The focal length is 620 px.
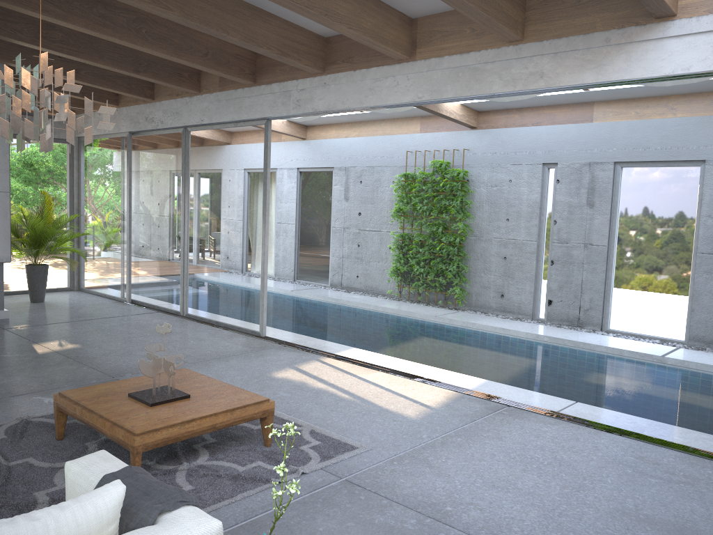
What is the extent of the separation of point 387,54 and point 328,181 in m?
7.03

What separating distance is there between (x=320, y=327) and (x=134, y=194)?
12.3 feet

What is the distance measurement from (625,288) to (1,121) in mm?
8177

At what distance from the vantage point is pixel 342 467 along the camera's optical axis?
4.03 meters

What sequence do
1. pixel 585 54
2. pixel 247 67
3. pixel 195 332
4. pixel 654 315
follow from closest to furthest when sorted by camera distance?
pixel 585 54 < pixel 247 67 < pixel 195 332 < pixel 654 315

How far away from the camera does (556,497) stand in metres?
3.73

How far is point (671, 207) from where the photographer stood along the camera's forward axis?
8472 millimetres

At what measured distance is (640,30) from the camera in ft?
14.9

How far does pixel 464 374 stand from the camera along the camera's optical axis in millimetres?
6479

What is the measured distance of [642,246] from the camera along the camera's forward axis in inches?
344

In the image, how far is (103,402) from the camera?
160 inches

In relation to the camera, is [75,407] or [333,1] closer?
[75,407]

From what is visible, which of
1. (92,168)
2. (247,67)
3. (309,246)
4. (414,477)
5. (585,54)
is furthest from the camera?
(309,246)

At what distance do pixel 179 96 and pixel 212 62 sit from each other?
1.81m

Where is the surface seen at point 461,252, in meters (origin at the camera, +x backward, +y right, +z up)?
(-10.48, 1.79, 0.25)

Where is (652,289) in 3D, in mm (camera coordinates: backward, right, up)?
(-8681, 4165, -308)

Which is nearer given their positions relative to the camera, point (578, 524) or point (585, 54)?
point (578, 524)

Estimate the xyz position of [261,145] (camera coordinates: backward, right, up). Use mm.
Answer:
(-7735, -1191, 1522)

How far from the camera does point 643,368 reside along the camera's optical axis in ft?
24.0

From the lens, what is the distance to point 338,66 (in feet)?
21.6

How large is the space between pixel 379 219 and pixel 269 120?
15.0ft

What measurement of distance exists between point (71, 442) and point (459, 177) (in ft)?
25.0

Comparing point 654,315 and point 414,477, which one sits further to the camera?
point 654,315
